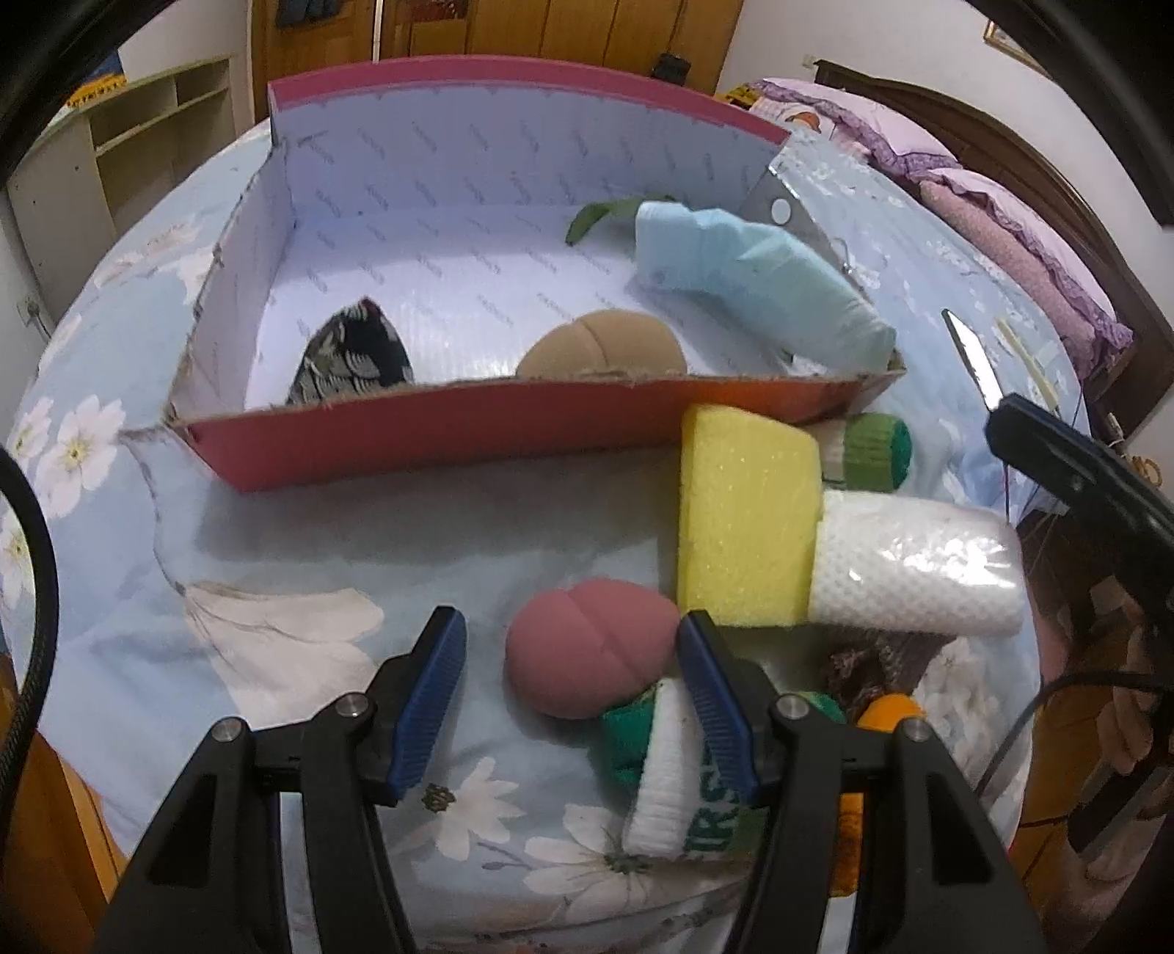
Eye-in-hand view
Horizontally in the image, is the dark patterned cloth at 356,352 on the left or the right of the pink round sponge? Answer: Left
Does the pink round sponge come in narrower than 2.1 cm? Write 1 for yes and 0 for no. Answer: 0
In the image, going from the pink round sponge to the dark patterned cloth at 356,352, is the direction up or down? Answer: Up
